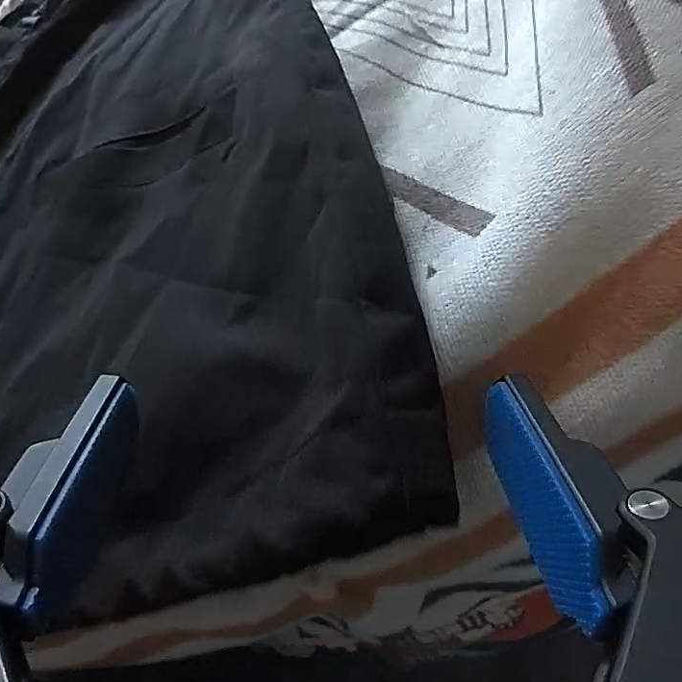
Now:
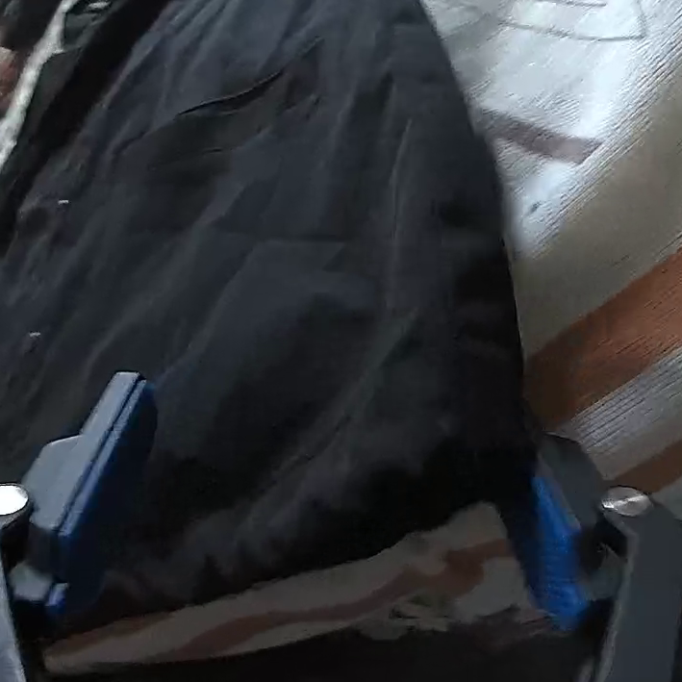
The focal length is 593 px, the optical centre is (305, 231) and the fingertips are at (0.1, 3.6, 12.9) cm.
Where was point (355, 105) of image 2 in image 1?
[264, 156]
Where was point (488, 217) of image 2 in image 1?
[399, 281]
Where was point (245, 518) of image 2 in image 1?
[162, 543]
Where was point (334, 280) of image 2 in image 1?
[239, 326]
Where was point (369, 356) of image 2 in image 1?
[288, 402]
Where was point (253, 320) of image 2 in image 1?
[166, 357]
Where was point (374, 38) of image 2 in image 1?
[290, 89]
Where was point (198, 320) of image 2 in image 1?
[112, 352]
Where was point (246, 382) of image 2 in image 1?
[155, 417]
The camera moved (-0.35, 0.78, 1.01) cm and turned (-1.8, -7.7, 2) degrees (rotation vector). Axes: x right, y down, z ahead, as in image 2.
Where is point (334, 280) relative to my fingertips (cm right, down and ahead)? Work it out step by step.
Match in image 1: (239, 326)
Lens distortion: small
With the camera's turn undone = (239, 326) rotated by (1.8, 7.7, -2) degrees = (322, 307)
Disparity in y = 307 − 280 = 27 px
Pixels from centre = 307 − 231 = 76 px
Depth = (focal length × move down − pixels from centre × move ahead) ÷ disparity = (593 × 0.78 − 76 × 1.01) ÷ 27 = (462.54 − 76.76) ÷ 27 = 385.78 ÷ 27 = 14.3 cm
Right of the camera = (x − centre x) × depth ÷ focal length = (334 − 305) × 14.3 ÷ 593 = 0.7 cm
Down from the camera = (y − centre y) × depth ÷ focal length = (280 − 231) × 14.3 ÷ 593 = 1.2 cm
From the fingertips = (right, down, depth) − fingertips = (0.7, 1.2, 14.3) − (0.1, 3.6, 12.9) = (0.6, -2.4, 1.4) cm
Between the fingers? no
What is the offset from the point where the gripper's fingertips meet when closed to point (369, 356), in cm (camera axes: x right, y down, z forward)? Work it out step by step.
Match in image 1: (288, 402)
Lens distortion: too large to triangulate
Estimated depth ≈ 11.9 cm
Right of the camera = (x − centre x) × depth ÷ focal length = (369 − 305) × 11.9 ÷ 593 = 1.3 cm
Down from the camera = (y − centre y) × depth ÷ focal length = (356 − 231) × 11.9 ÷ 593 = 2.5 cm
From the fingertips = (right, down, depth) − fingertips = (1.3, 2.5, 11.9) − (0.1, 3.6, 12.9) = (1.2, -1.1, -1.0) cm
Between the fingers? maybe
